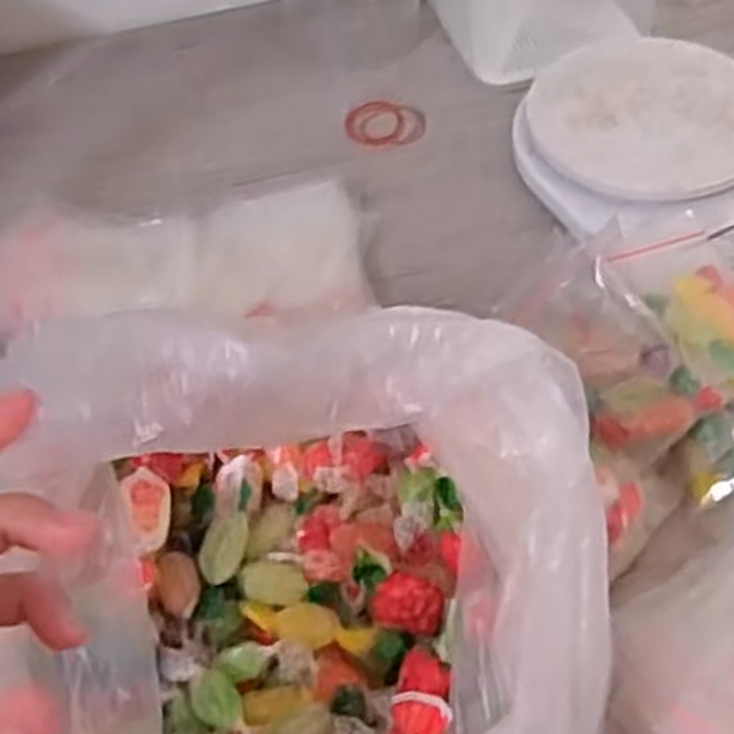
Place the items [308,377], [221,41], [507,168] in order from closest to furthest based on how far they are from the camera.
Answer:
1. [308,377]
2. [507,168]
3. [221,41]

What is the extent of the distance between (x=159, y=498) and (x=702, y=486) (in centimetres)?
22.0

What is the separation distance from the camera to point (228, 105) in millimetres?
642

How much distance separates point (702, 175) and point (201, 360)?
30.4 cm

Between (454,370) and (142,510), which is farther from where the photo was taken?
(142,510)

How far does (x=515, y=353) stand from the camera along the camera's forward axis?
12.79 inches

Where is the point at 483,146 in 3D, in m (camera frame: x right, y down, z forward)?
(0.068, -0.130, 0.587)

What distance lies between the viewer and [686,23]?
65.5cm

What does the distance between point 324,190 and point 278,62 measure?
0.157 m

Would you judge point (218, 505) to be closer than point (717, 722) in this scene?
No

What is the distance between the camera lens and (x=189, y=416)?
0.319 m

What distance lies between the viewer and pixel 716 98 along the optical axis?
0.539m

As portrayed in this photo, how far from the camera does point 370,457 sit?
39.6 centimetres

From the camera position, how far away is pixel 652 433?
16.10 inches

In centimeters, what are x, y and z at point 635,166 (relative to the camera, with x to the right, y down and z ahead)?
(13.9, -10.3, 51.3)

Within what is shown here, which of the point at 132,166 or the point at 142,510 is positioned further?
the point at 132,166

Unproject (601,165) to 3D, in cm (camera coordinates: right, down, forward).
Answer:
(12.2, -10.5, 51.6)

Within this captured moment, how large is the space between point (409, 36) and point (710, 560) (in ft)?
1.324

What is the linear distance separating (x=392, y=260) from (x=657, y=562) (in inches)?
8.10

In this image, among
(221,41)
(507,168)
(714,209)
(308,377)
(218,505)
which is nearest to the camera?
(308,377)

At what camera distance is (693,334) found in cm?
40.6

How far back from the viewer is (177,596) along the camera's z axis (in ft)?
1.260

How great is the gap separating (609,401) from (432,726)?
14.7 cm
